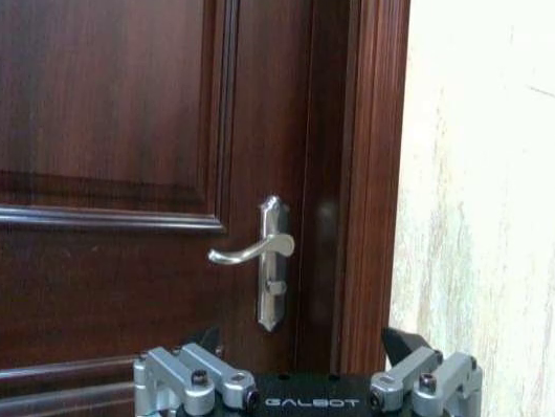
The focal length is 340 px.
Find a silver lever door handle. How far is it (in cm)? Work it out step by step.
Pixel: (278, 243)
Edges: (208, 256), (293, 243)
Apparent span = √((293 − 208)² + (256 − 243)²) = 86 px
Actual span ≈ 11.6 cm
Depth = focal length × actual span / apparent span = 340 × 11.6 / 86 = 45.9 cm
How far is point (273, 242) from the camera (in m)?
0.46
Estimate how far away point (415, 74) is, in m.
0.48
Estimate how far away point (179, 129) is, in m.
0.44
